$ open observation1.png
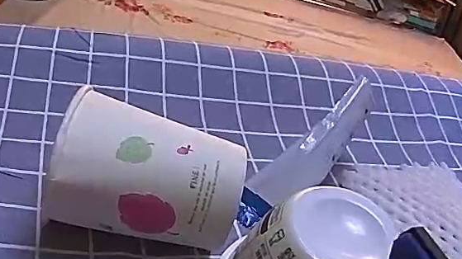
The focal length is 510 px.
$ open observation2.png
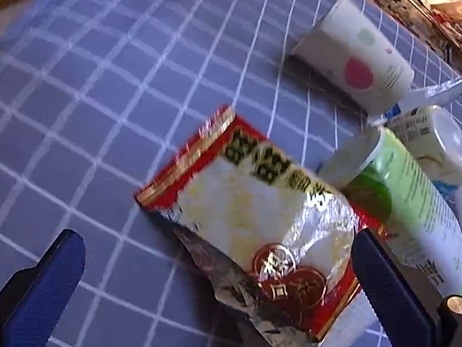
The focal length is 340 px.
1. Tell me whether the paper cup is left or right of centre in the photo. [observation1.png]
left
